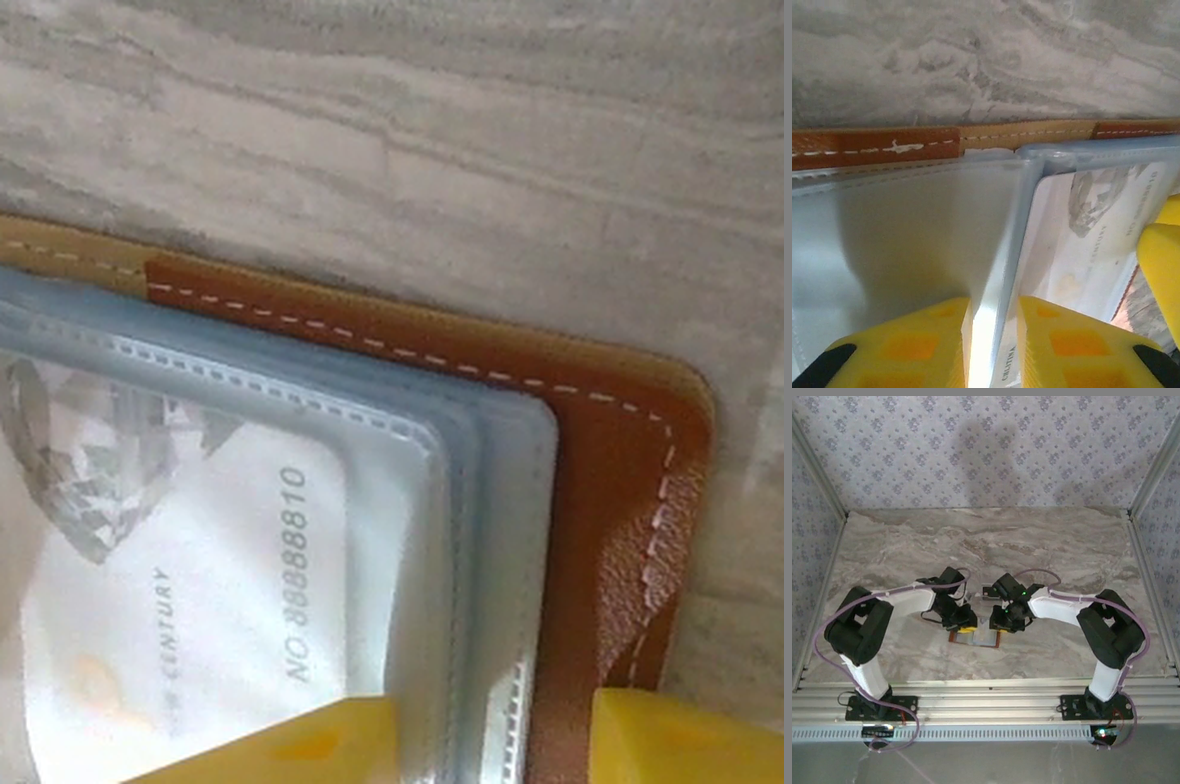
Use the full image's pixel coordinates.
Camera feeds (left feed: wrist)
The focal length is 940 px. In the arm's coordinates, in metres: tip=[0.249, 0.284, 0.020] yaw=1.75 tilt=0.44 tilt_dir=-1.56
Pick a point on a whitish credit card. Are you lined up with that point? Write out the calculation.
Whitish credit card: pixel (175, 574)
Going straight down, the gripper lands at: (501, 733)
Gap right in the picture ~ -0.036 m
Gap up in the picture ~ 0.013 m
Picture right, in the arm's axes = (cos(yaw), sin(yaw)) = (cos(1.75), sin(1.75)) = (-0.178, 0.984)
Picture up, in the arm's axes = (-sin(yaw), cos(yaw)) = (-0.984, -0.178)
Move = gap right * picture right + gap up * picture up = -0.036 * (-0.178, 0.984) + 0.013 * (-0.984, -0.178) = (-0.006, -0.038) m
Goal = tip + move = (0.249, 0.284) + (-0.006, -0.038) = (0.243, 0.246) m
Distance to move = sqrt((-0.006)**2 + (-0.038)**2) = 0.038 m
Lined up (within 0.02 m)? 0.038 >= 0.02, so no
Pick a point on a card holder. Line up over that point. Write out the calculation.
Card holder: pixel (624, 501)
Going straight down, the gripper lands at: (501, 733)
Gap right in the picture ~ 0.010 m
Gap up in the picture ~ 0.027 m
Picture right, in the arm's axes = (cos(yaw), sin(yaw)) = (cos(1.75), sin(1.75)) = (-0.178, 0.984)
Picture up, in the arm's axes = (-sin(yaw), cos(yaw)) = (-0.984, -0.178)
Move = gap right * picture right + gap up * picture up = 0.010 * (-0.178, 0.984) + 0.027 * (-0.984, -0.178) = (-0.028, 0.005) m
Goal = tip + move = (0.249, 0.284) + (-0.028, 0.005) = (0.221, 0.289) m
Distance to move = sqrt((-0.028)**2 + 0.005**2) = 0.028 m
Lined up before moving (within 0.02 m)? 0.028 >= 0.02, so no
